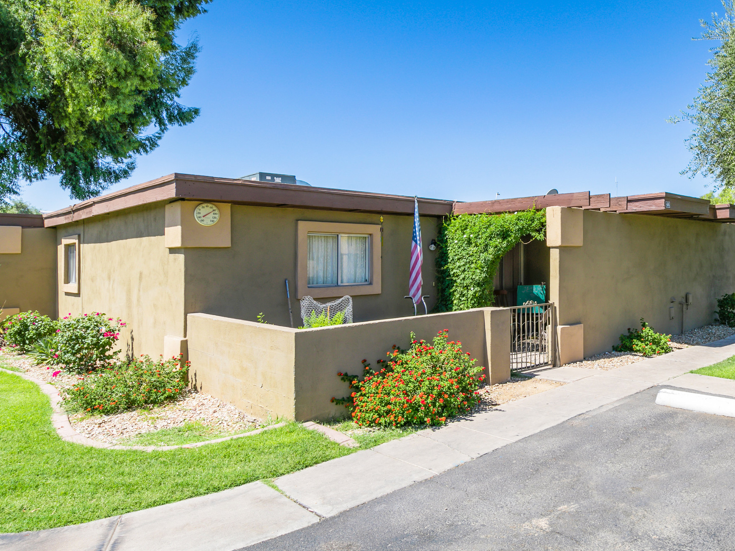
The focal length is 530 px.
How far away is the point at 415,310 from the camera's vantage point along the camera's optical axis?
9.98 meters

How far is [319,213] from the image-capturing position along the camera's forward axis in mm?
9412

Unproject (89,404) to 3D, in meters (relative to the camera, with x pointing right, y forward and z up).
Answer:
(-3.56, 6.68, -1.65)

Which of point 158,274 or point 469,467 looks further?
point 158,274

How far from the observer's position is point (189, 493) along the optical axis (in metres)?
4.33

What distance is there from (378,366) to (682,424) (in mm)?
3642

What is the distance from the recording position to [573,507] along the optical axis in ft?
13.9

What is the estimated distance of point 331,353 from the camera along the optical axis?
6267 mm

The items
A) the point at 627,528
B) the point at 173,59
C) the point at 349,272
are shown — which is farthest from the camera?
the point at 173,59

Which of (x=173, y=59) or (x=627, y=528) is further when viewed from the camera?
(x=173, y=59)

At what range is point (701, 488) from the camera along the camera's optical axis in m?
4.58

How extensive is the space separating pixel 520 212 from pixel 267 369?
619 cm

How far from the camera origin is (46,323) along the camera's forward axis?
34.7ft

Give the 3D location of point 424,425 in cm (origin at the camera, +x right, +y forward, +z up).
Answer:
(68, 629, -178)

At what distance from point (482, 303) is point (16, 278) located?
1148 cm

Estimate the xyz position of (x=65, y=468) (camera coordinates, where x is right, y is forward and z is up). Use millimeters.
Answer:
(-2786, 4804, -1775)

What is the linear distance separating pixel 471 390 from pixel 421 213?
15.6 feet

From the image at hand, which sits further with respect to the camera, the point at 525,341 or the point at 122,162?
the point at 122,162

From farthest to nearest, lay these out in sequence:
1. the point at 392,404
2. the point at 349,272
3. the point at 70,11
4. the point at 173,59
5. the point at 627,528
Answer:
the point at 173,59 → the point at 70,11 → the point at 349,272 → the point at 392,404 → the point at 627,528

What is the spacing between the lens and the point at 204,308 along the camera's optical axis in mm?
7871

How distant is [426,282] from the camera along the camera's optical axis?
11121mm

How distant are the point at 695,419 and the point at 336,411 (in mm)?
4342

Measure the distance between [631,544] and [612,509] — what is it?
52cm
